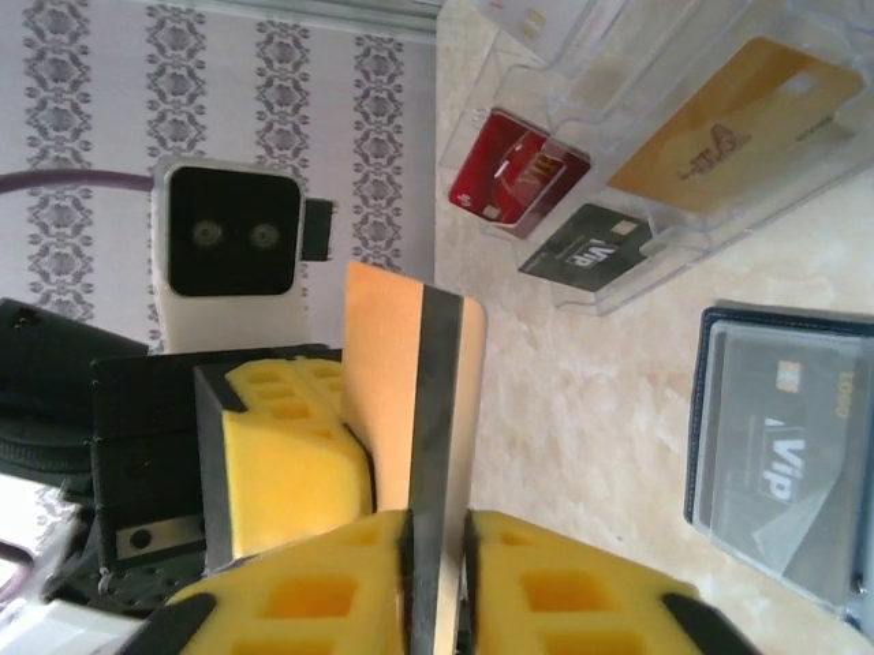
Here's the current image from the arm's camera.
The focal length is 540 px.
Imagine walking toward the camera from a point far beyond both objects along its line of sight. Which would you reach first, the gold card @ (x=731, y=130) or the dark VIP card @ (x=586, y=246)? The dark VIP card.
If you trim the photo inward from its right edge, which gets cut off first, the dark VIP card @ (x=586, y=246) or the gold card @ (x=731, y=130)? The gold card.
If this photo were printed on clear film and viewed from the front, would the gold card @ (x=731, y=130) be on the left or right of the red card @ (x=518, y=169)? Right.
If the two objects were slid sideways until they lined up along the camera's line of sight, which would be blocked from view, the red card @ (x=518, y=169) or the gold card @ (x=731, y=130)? The red card.
